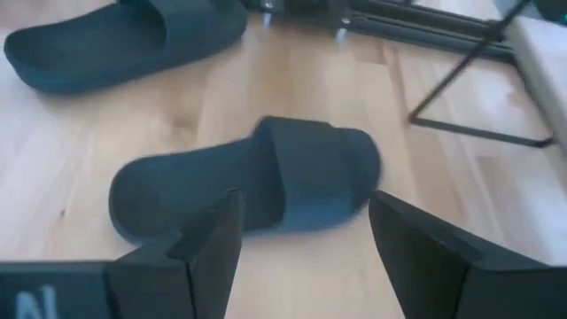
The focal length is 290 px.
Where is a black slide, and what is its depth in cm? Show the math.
Location: (302, 167)
Opposite edges: (110, 186), (380, 167)
Span in the image = √((380 − 110)² + (186 − 167)²) = 271 px
True span ≈ 23.1 cm
Distance from the camera = focal length × true span ÷ span in the image = 290 × 23.1 ÷ 271 = 24.7 cm
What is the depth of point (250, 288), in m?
0.228
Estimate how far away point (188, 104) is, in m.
0.295
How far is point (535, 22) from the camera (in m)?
0.229
